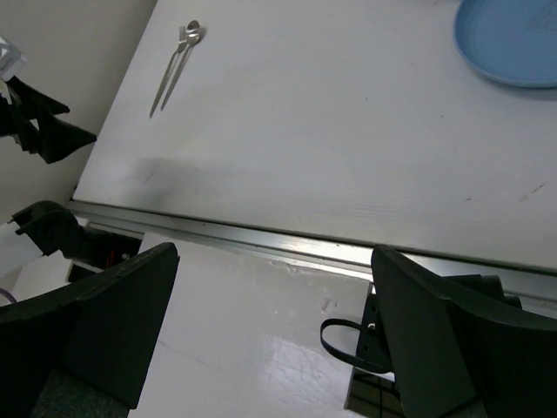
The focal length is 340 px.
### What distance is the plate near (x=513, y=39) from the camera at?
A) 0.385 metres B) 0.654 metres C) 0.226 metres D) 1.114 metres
A) 0.385 metres

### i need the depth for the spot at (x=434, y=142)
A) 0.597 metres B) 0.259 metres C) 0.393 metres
C) 0.393 metres

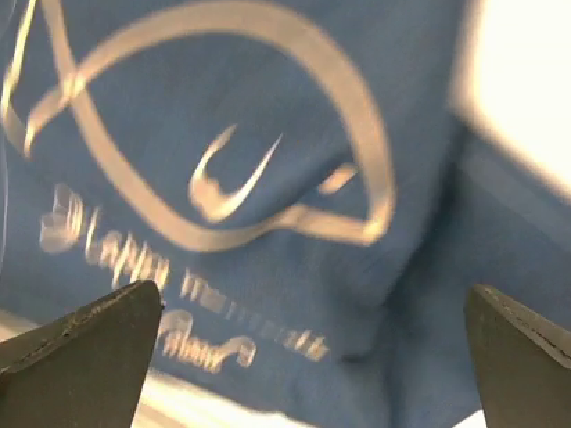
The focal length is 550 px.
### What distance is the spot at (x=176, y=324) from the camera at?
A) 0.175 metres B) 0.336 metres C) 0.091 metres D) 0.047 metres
B) 0.336 metres

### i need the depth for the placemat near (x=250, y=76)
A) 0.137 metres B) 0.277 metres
B) 0.277 metres

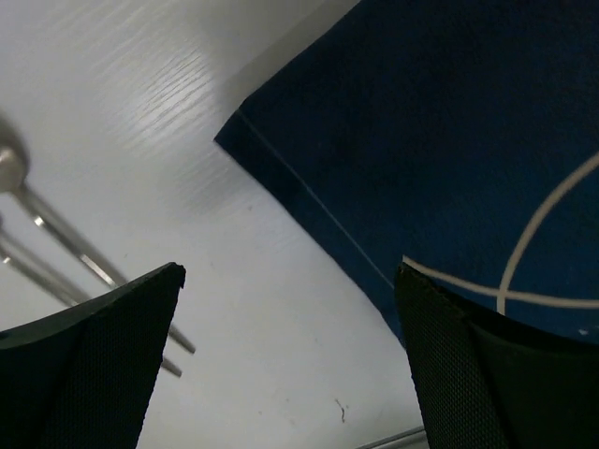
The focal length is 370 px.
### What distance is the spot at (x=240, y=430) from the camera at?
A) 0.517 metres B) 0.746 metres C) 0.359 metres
C) 0.359 metres

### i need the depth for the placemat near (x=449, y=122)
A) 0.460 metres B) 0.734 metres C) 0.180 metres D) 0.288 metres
C) 0.180 metres

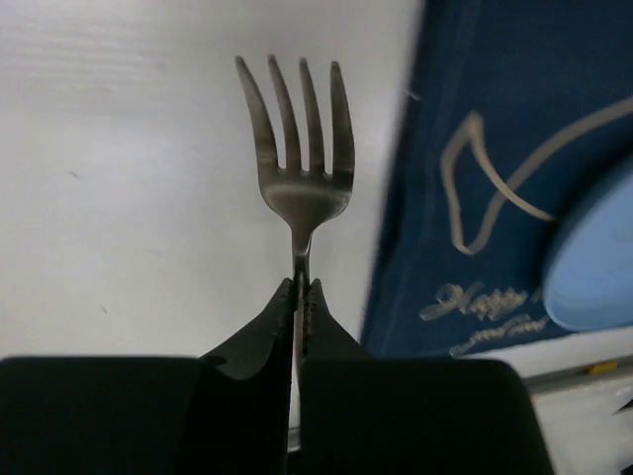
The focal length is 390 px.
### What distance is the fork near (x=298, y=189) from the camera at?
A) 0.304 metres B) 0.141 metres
B) 0.141 metres

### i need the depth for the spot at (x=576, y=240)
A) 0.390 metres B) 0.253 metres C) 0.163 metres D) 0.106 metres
B) 0.253 metres

